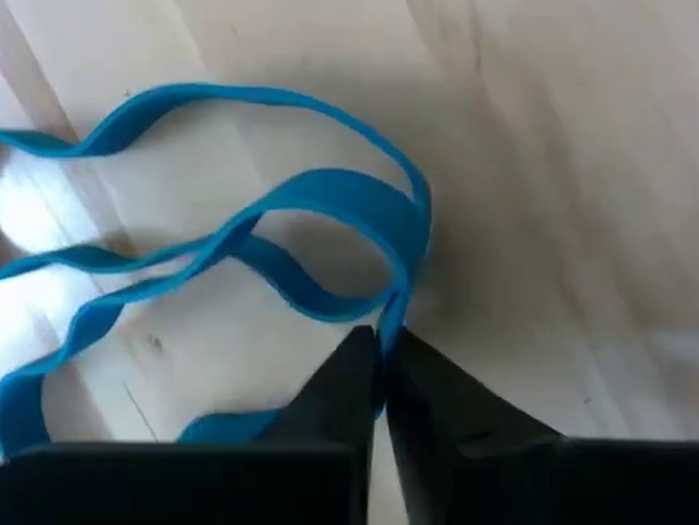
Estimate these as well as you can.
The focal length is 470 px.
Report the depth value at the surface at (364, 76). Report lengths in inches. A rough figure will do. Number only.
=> 4
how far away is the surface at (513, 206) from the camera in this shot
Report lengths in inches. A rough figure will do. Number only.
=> 4
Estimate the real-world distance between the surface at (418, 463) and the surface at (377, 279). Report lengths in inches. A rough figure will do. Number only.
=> 2
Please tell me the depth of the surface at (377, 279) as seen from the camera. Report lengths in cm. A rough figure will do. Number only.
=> 11
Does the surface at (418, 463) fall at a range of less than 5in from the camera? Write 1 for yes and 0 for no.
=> 1
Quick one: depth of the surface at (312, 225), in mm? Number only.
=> 110
